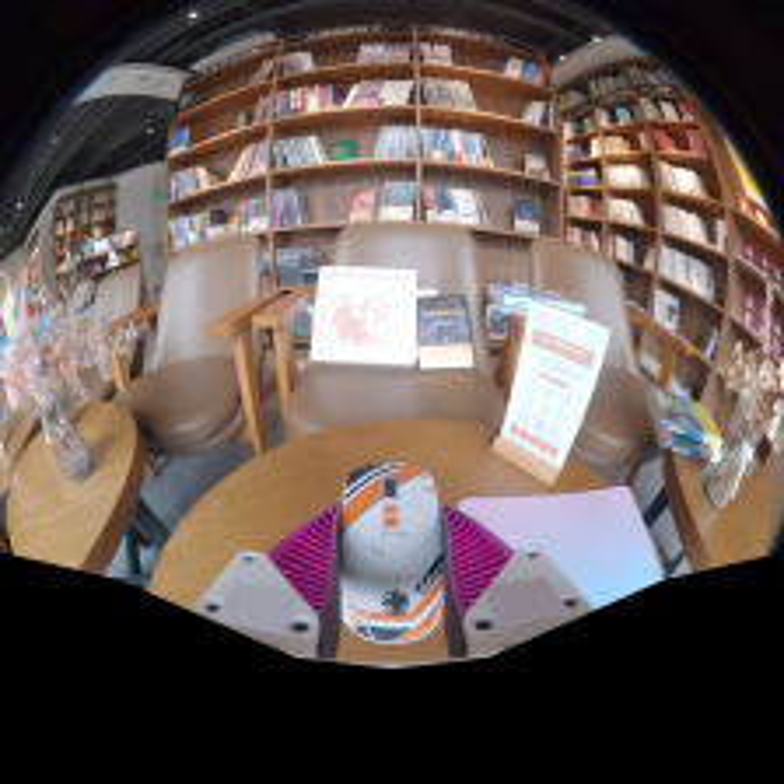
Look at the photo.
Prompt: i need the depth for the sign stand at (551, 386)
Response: The camera sees the sign stand at (551, 386) at a depth of 12.9 in.

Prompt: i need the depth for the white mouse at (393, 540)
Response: The camera sees the white mouse at (393, 540) at a depth of 4.8 in.

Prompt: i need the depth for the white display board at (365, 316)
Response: The camera sees the white display board at (365, 316) at a depth of 33.0 in.

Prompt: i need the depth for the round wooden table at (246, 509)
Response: The camera sees the round wooden table at (246, 509) at a depth of 12.3 in.

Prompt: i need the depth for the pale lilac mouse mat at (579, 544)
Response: The camera sees the pale lilac mouse mat at (579, 544) at a depth of 10.3 in.

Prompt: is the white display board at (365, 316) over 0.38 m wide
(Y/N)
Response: N

